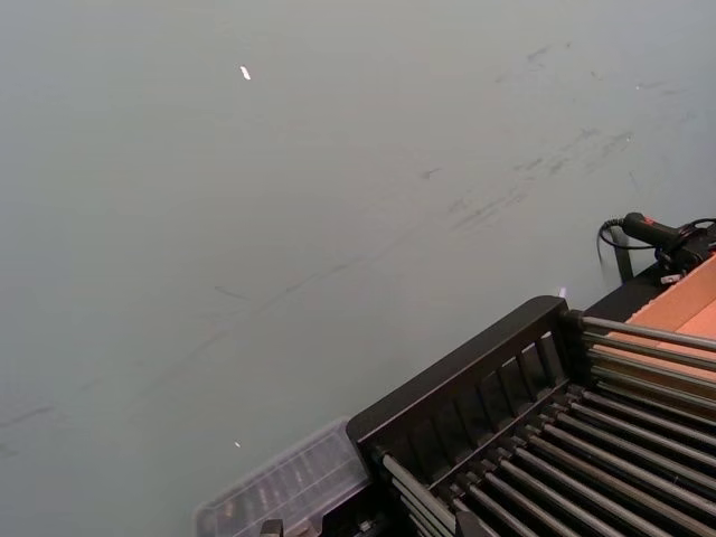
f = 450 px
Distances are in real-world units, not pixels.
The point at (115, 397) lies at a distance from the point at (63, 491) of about 10.3cm.
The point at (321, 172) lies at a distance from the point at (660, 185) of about 49.5cm.
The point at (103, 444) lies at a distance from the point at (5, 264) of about 18.2cm.
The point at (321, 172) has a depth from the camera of 40.6cm.
